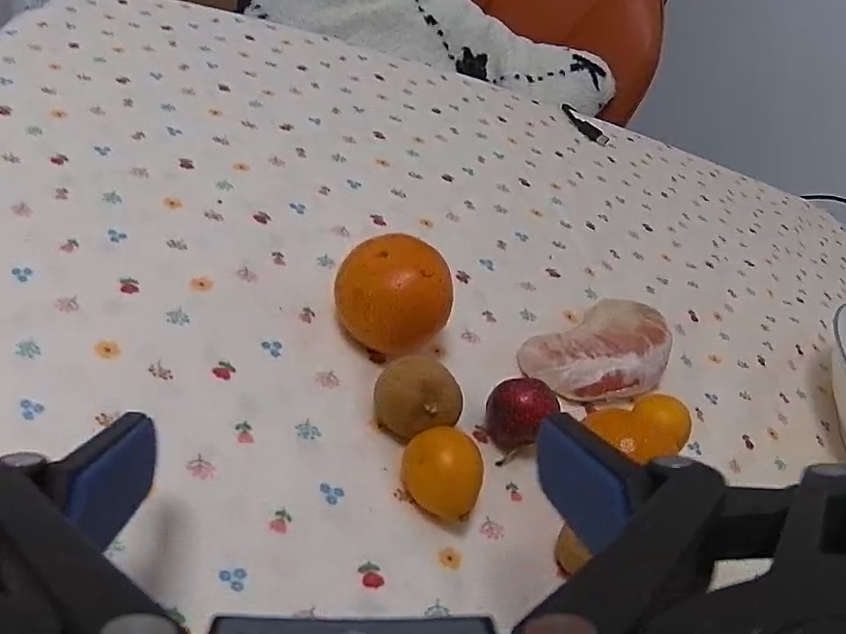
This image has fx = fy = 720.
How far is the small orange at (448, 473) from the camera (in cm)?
21.1
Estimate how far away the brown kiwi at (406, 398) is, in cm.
21.5
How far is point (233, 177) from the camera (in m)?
0.308
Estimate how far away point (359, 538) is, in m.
0.187
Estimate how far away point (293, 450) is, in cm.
20.5
